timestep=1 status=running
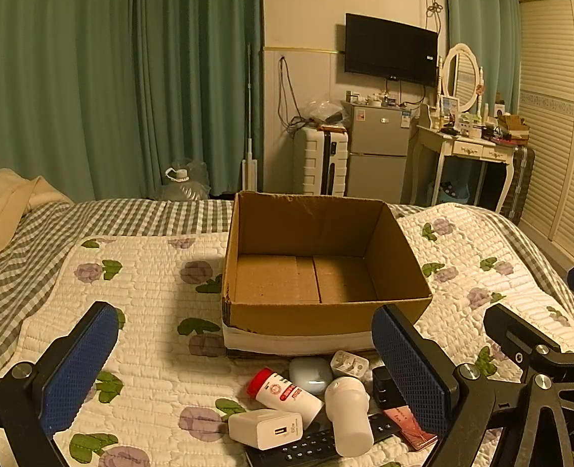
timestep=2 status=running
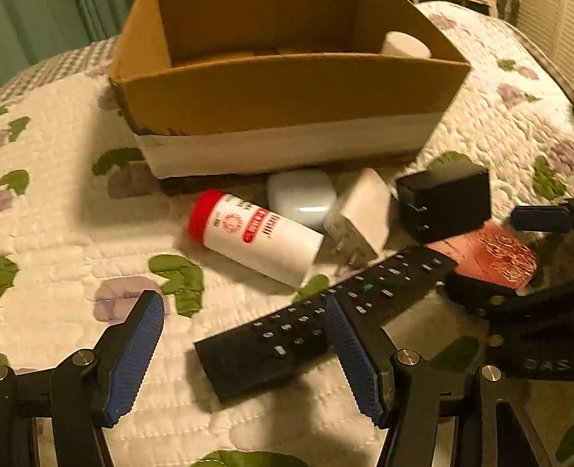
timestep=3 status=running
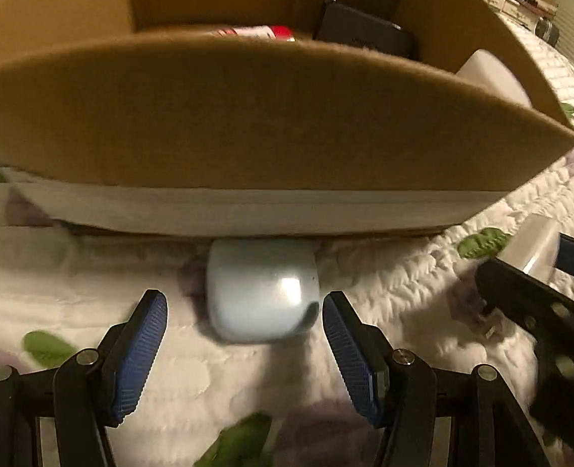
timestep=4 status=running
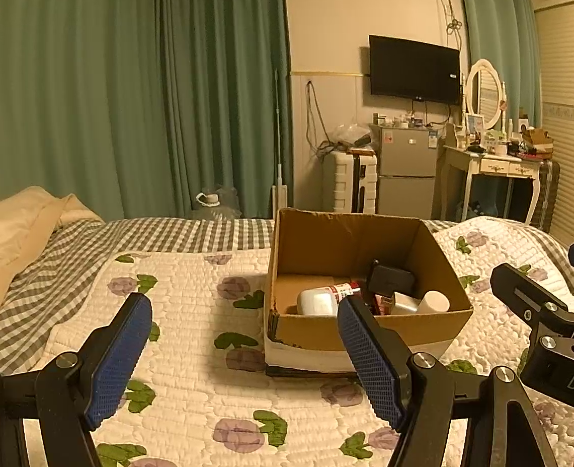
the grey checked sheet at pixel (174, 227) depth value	57.7 cm
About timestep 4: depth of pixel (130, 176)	154.4 cm
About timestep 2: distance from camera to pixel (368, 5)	24.4 cm
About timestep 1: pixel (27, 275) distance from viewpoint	33.8 cm
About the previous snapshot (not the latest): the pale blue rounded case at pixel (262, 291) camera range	11.9 cm
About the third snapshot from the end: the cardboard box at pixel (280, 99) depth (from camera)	15.0 cm
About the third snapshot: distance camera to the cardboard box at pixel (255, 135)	6.2 cm
